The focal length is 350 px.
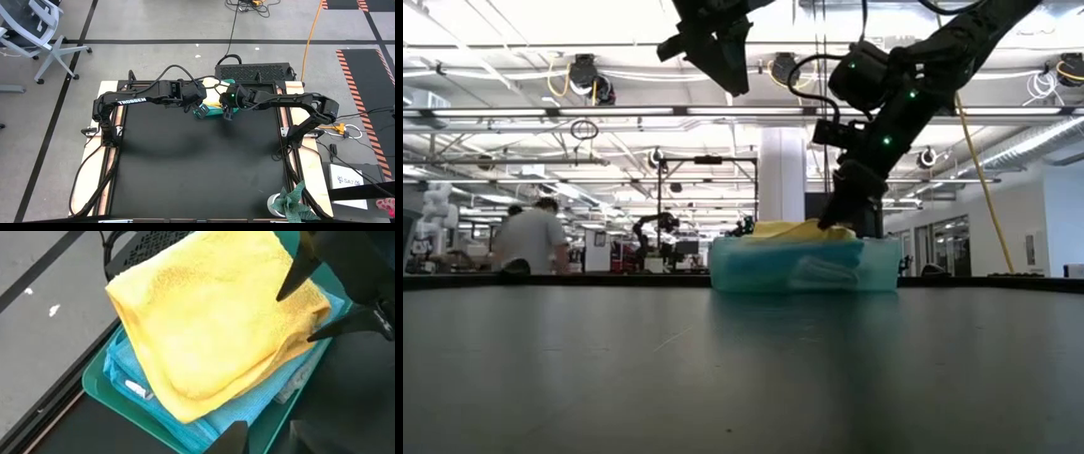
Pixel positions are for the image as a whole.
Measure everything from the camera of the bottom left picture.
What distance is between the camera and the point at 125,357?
13.12 inches

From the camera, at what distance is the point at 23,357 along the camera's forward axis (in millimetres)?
1494

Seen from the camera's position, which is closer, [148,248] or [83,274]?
[148,248]

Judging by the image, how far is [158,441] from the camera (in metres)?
0.369

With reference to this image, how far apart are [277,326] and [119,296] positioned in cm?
14.3

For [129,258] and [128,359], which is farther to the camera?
[129,258]

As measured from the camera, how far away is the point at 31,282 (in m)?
1.652

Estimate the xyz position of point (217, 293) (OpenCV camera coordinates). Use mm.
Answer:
(20, -44, 328)

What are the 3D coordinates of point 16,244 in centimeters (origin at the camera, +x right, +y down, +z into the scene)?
(-83.4, -44.9, 176.9)

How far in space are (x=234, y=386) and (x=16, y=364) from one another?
1404 mm

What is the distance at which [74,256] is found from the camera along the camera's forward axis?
5.445 feet

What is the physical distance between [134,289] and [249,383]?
0.428 ft

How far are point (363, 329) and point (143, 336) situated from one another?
0.627 ft

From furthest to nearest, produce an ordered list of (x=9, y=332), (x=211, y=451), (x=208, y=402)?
(x=9, y=332)
(x=208, y=402)
(x=211, y=451)

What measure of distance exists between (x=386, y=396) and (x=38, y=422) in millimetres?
377

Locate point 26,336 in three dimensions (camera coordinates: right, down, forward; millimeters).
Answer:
(-704, -19, 1534)

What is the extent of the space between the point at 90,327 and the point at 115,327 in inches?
43.68

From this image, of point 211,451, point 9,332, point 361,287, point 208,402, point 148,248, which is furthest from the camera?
point 9,332

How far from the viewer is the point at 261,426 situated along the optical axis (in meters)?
0.341

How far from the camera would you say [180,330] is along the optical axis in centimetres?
32.3

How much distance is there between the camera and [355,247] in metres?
0.171

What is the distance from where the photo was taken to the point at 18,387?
56.67 inches

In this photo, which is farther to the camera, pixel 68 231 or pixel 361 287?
pixel 68 231
